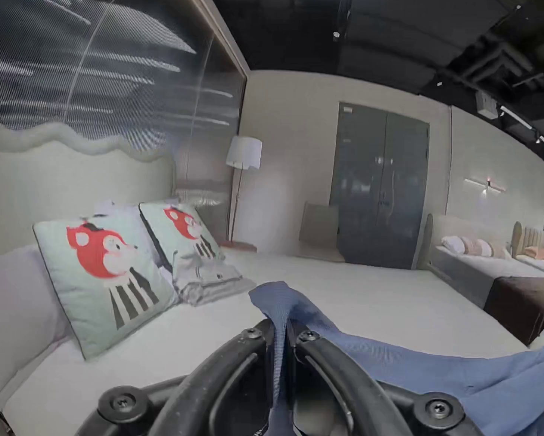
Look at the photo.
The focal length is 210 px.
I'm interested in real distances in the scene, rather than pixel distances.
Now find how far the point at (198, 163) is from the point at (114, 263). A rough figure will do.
163 centimetres
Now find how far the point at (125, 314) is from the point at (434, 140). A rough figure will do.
378 centimetres
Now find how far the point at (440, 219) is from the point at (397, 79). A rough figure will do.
211 centimetres
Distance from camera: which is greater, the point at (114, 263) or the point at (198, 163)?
the point at (198, 163)
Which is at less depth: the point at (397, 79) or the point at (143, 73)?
the point at (143, 73)
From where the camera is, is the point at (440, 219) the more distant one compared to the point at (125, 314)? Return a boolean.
true
